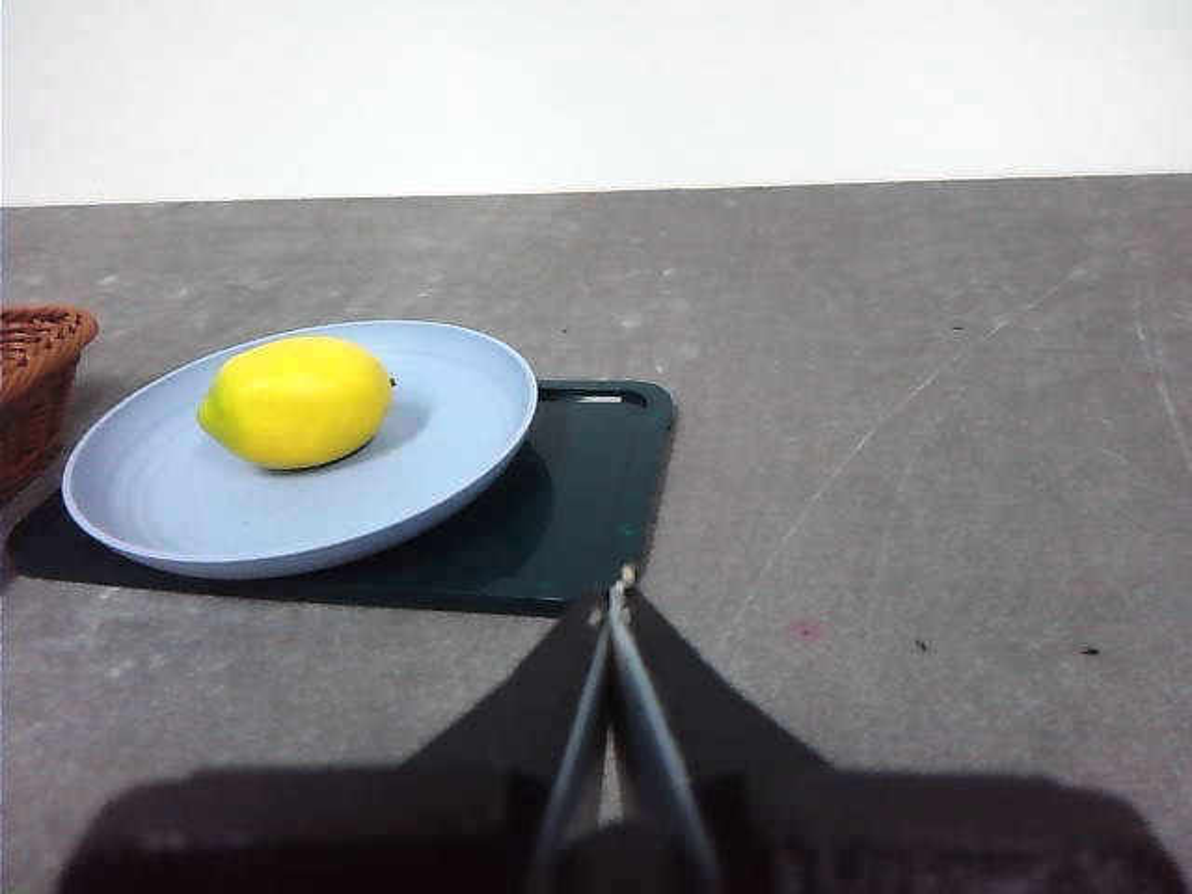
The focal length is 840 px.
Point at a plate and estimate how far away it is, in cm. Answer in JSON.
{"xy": [151, 485], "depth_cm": 36.4}
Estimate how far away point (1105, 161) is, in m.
0.673
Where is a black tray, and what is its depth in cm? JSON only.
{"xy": [555, 526], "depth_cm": 33.8}
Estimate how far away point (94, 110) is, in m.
0.762
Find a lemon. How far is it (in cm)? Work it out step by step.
Location: (300, 401)
Edge pixels: (295, 338), (295, 468)
Span in the image = 468 - 338 = 130 px
Real span ≈ 5.6 cm
Depth = focal length × real span / span in the image = 840 × 5.6 / 130 = 36.2 cm
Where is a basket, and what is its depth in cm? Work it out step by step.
Location: (43, 339)
Edge pixels: (49, 306), (49, 462)
Span in the image = 462 - 306 = 156 px
Real span ≈ 7.6 cm
Depth = focal length × real span / span in the image = 840 × 7.6 / 156 = 40.9 cm
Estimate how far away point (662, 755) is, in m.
0.086
